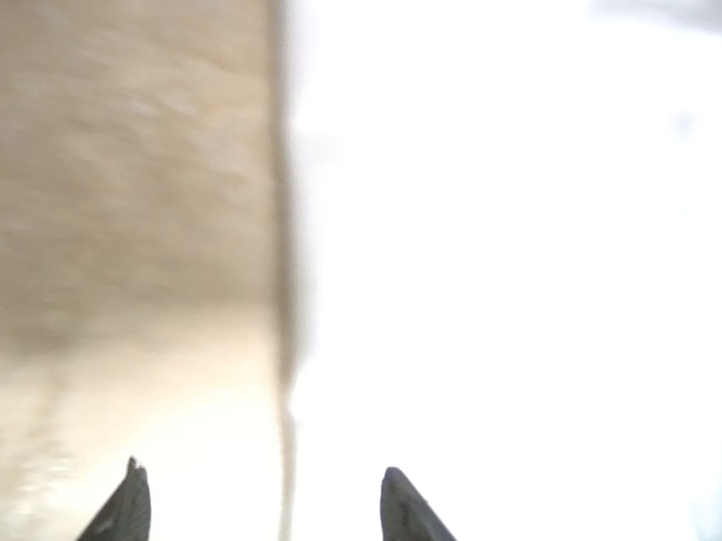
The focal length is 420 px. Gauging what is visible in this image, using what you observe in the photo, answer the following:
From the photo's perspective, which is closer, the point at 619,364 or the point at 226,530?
the point at 226,530

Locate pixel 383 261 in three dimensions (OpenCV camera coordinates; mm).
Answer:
(6, -3, 148)

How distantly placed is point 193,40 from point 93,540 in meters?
0.118

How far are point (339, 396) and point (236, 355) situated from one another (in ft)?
0.128

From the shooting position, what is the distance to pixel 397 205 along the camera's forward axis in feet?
0.480

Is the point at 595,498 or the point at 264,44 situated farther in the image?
the point at 595,498

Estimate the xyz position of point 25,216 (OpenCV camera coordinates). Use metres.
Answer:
(-0.095, -0.014, 0.101)

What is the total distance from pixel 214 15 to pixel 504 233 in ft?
0.392

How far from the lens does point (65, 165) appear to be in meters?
0.104

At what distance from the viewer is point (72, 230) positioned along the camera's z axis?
107mm

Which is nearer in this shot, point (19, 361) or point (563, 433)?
point (19, 361)

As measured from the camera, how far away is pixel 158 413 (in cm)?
12.5

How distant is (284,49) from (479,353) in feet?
0.395

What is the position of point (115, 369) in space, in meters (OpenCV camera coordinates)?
(-0.075, 0.029, 0.118)

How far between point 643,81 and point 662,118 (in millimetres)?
16

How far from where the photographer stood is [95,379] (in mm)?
116

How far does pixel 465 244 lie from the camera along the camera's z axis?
0.520 feet

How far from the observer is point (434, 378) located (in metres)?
0.162

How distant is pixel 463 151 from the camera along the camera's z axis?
0.153m

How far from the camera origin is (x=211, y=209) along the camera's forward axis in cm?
12.3

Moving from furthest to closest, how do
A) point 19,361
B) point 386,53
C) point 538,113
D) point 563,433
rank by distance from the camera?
point 563,433 → point 538,113 → point 386,53 → point 19,361

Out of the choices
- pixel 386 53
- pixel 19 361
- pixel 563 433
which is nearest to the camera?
pixel 19 361

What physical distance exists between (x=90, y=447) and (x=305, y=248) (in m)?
0.089
